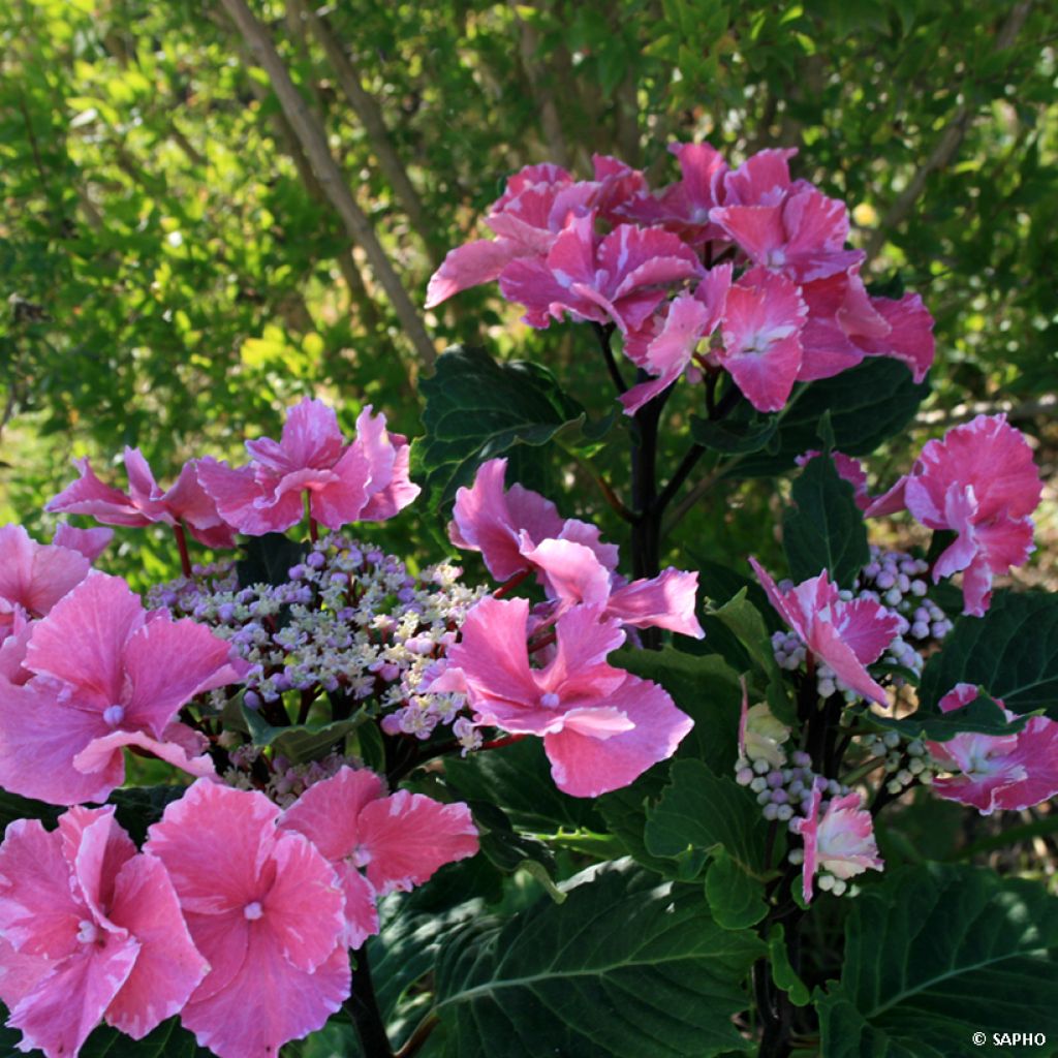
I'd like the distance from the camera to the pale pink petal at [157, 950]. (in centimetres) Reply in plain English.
The pale pink petal at [157, 950] sits 40.6 centimetres from the camera.

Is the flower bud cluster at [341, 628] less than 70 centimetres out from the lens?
yep

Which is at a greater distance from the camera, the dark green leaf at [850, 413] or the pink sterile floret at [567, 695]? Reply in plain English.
Of the dark green leaf at [850, 413] and the pink sterile floret at [567, 695], the one farther from the camera is the dark green leaf.

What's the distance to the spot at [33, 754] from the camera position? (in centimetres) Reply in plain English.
The z-distance from the camera to the spot at [33, 754] is 42.3 centimetres.

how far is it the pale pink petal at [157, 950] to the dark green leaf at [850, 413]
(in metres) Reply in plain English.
Measured in 3D, the distance from the pale pink petal at [157, 950] to the dark green leaf at [850, 413] is 0.335 metres.

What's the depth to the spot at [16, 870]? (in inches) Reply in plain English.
Along the camera's viewing axis, the spot at [16, 870] is 16.4 inches out.

